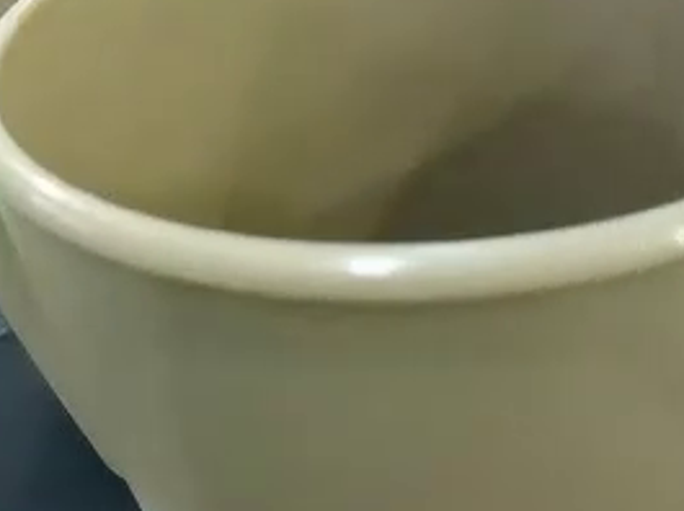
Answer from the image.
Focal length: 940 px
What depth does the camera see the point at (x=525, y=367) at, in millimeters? Looks like 61 millimeters.
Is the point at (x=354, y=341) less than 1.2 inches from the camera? No
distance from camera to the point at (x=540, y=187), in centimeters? Close to 12.5 centimeters.
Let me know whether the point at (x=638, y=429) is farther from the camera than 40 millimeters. Yes
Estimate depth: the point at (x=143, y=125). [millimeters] The depth is 107 millimeters.
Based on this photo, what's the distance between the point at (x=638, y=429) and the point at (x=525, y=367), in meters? 0.012 meters or so.
